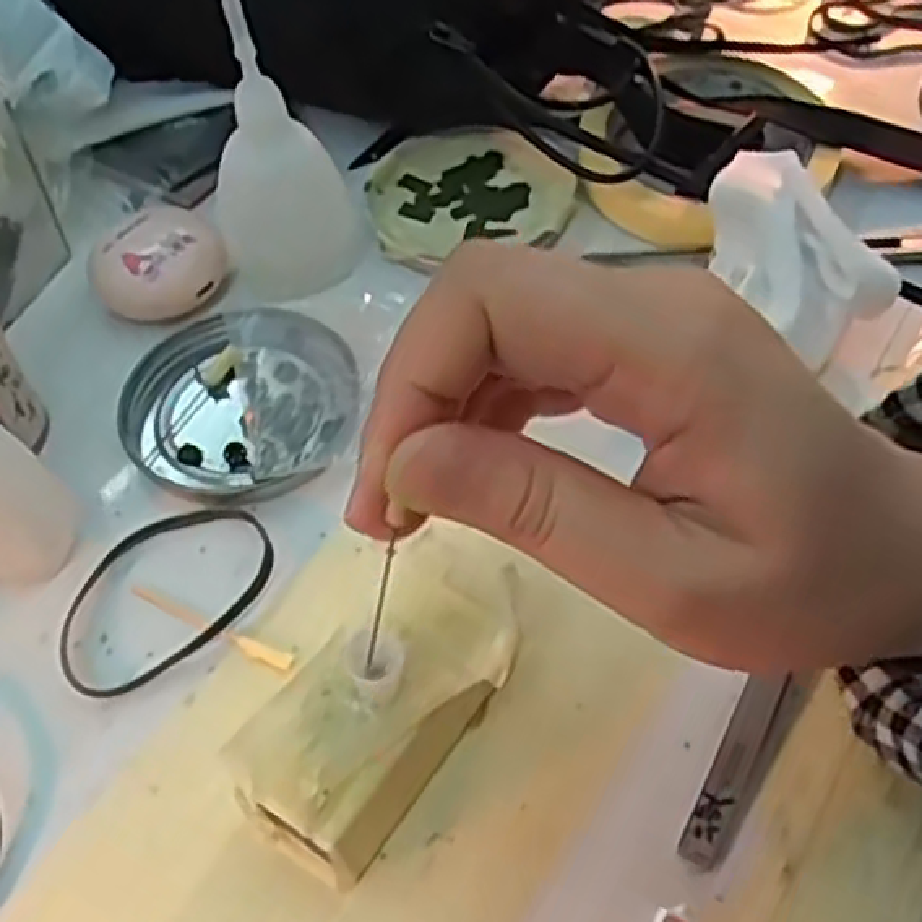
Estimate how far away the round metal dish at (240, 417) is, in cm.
35.7
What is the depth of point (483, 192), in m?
0.41
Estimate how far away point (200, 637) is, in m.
0.32
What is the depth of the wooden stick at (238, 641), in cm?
30.9
